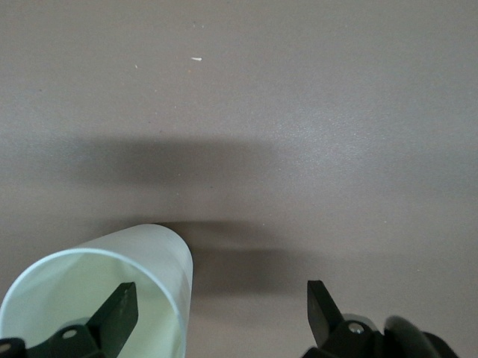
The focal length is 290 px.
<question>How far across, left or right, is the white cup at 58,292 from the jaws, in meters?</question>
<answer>0.08 m left</answer>
